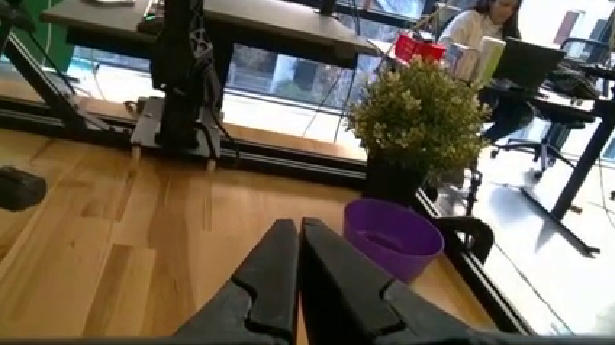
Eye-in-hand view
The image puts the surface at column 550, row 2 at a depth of 3.67m.
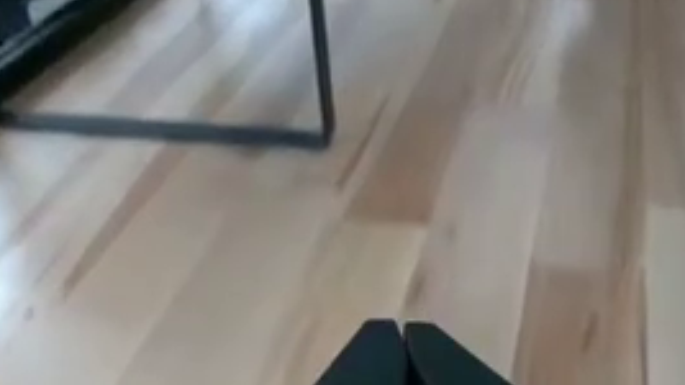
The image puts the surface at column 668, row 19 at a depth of 0.52m.
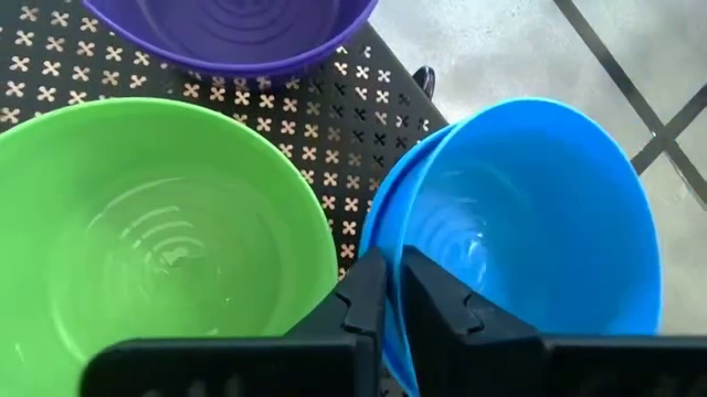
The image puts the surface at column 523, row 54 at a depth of 1.24m.
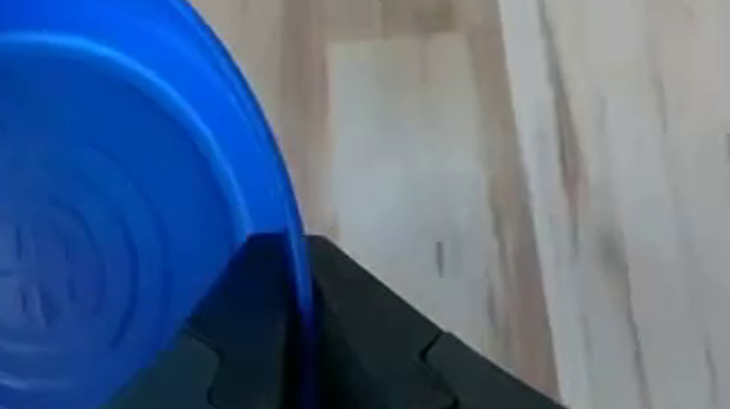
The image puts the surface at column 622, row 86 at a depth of 0.18m.
